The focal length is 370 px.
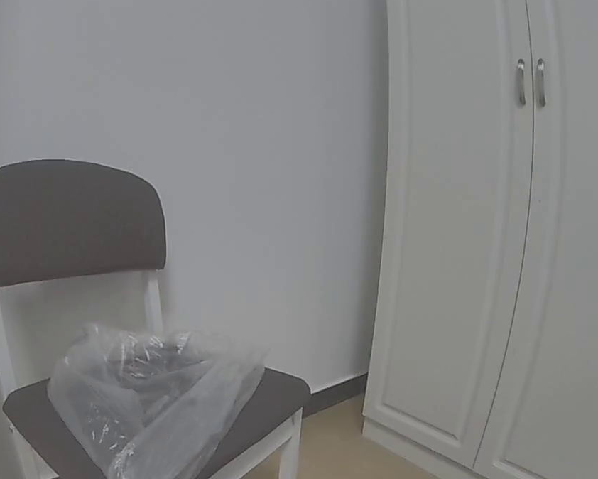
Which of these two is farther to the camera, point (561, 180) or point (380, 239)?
point (380, 239)

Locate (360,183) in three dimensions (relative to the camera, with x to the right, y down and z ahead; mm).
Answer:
(215, -197, 1324)

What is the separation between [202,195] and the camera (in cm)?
91.6

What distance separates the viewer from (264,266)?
3.499 feet

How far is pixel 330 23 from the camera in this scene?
1184 mm

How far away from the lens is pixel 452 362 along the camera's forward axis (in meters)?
0.910

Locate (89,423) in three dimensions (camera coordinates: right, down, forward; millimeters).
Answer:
(-218, 184, 309)

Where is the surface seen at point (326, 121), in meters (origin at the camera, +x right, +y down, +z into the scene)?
(0.090, -0.377, 1.193)

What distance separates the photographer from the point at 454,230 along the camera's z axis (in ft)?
3.041

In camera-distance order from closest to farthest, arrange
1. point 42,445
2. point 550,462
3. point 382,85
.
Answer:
point 42,445 → point 550,462 → point 382,85

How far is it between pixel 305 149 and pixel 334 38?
0.410m

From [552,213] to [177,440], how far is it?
33.42 inches

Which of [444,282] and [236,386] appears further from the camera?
[444,282]

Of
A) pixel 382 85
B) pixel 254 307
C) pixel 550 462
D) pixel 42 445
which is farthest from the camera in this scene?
pixel 382 85

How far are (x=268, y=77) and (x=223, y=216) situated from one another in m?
0.417

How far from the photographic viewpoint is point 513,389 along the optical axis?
78.4cm

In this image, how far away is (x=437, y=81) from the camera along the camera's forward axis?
0.954 metres

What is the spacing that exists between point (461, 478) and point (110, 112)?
1.289 meters

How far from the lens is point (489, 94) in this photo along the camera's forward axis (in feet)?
2.798

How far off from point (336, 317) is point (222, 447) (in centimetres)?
96.2

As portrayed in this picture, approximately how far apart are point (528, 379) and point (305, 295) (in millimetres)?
692

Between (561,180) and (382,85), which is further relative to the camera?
(382,85)

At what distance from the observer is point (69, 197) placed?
56.3cm
